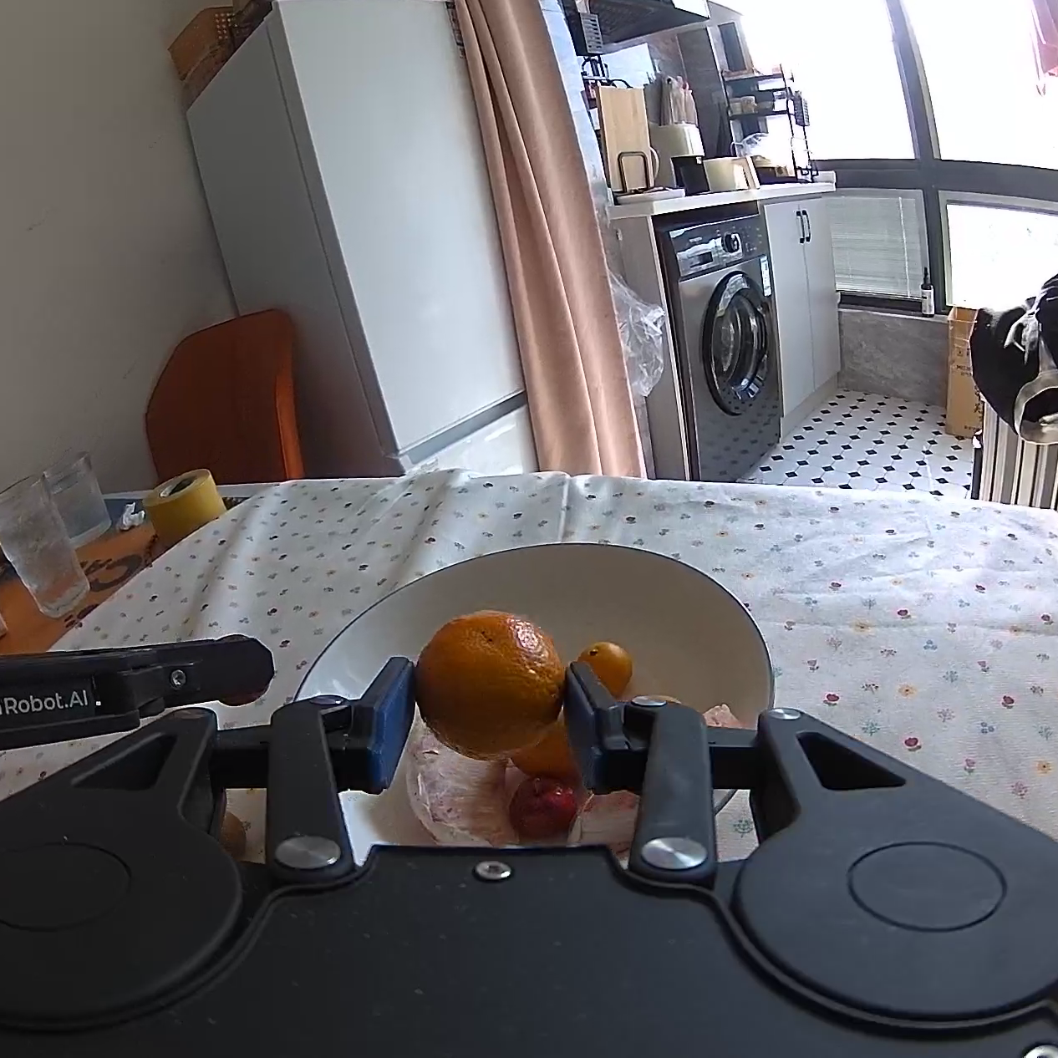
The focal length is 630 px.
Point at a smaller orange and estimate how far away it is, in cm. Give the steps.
Position in the image: (620, 671)
Edges: (591, 645), (629, 682)
Size in the image = sqrt((629 - 591)^2 + (682 - 645)^2) = 53 px
True size ≈ 2.4 cm
Depth = focal length * true size / size in the image = 630 * 2.4 / 53 = 28.5 cm
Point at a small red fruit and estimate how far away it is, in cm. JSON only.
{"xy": [541, 803], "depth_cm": 21.0}
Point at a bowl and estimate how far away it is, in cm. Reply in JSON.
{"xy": [694, 644], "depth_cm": 26.8}
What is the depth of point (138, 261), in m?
1.15
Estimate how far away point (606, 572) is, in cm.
31.8
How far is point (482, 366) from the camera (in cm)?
117.4
